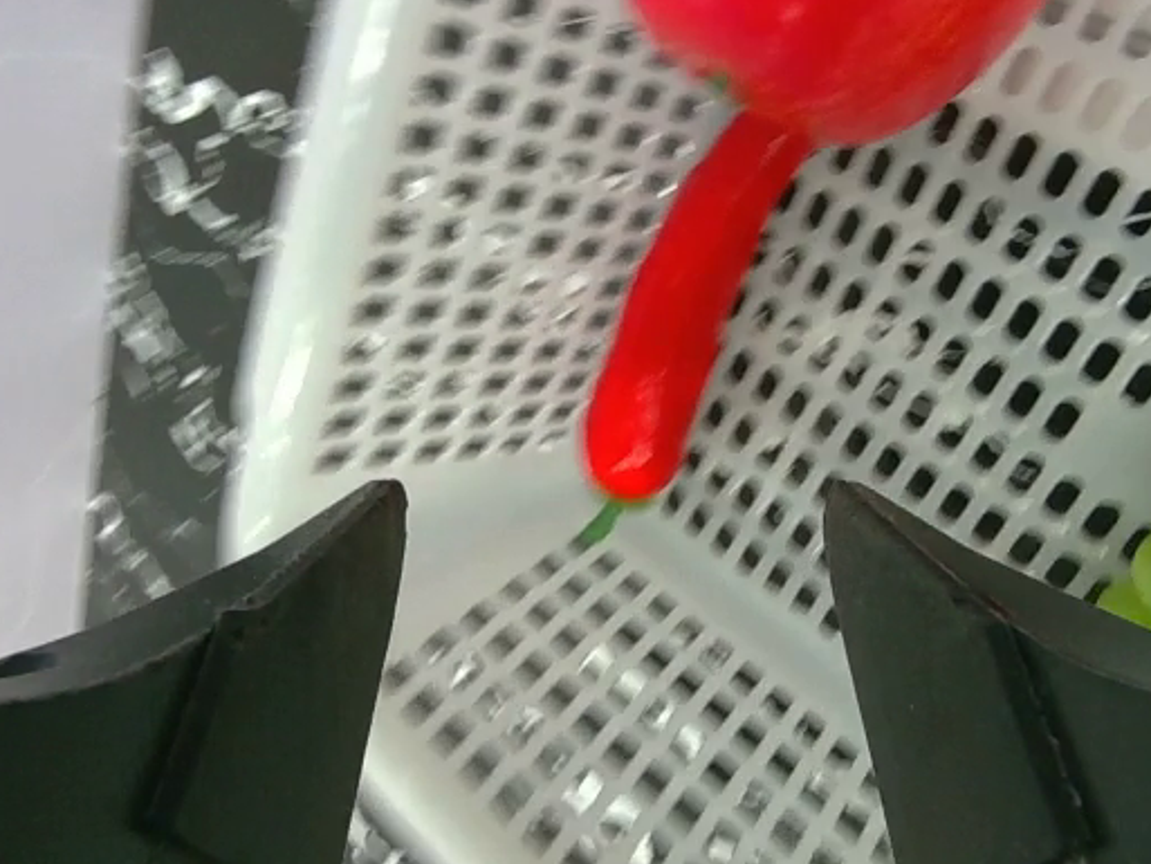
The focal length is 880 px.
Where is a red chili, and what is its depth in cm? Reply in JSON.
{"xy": [680, 326], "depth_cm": 22.3}
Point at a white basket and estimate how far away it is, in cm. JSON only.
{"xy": [571, 741], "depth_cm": 22.3}
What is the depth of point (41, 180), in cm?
39.5
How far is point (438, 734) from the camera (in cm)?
21.7
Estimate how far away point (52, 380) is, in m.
0.45
